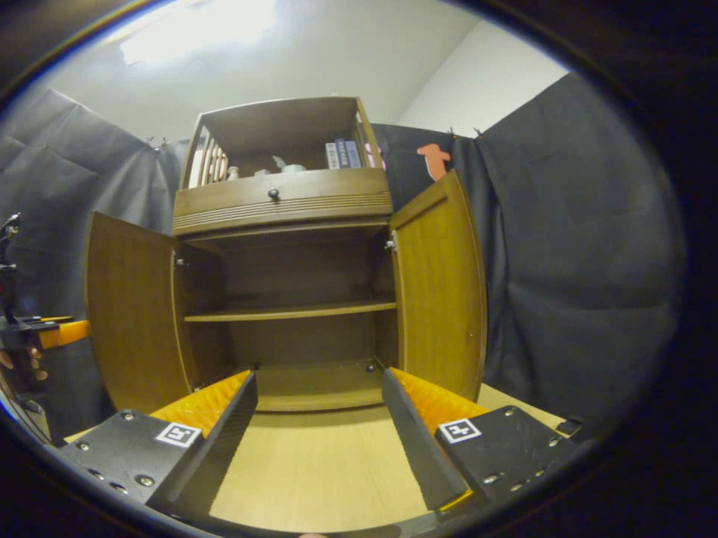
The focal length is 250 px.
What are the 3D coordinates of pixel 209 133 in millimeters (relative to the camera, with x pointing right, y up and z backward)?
(-532, 601, -639)

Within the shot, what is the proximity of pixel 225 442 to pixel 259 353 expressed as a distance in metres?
0.848

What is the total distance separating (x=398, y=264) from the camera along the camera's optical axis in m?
0.576

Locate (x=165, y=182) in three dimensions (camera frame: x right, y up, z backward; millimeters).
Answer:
(-855, 468, -762)

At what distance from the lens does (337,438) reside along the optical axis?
17.90 inches

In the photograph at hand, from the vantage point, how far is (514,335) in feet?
3.306

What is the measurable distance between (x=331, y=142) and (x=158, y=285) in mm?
944

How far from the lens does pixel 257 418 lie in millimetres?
516

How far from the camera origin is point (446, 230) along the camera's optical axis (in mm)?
363

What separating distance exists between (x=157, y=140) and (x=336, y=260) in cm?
117.8

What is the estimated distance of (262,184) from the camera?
1.688 ft

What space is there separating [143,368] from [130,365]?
0.131 ft

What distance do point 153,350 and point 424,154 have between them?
57.56 inches

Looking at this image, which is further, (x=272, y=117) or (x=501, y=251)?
(x=501, y=251)

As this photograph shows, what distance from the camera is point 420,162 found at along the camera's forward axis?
1.144 meters

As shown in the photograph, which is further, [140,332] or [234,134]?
[234,134]

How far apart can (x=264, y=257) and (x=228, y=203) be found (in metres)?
0.368

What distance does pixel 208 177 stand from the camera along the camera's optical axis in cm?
67.4

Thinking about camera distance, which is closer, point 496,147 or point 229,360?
point 229,360

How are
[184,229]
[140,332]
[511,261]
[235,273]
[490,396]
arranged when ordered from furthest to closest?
[511,261], [235,273], [490,396], [184,229], [140,332]

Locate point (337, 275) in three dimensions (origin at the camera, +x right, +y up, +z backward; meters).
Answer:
(-0.079, -0.027, -0.895)

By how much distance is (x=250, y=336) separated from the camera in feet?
2.618

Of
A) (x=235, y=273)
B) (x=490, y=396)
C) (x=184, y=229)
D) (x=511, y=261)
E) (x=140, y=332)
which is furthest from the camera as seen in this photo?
(x=511, y=261)
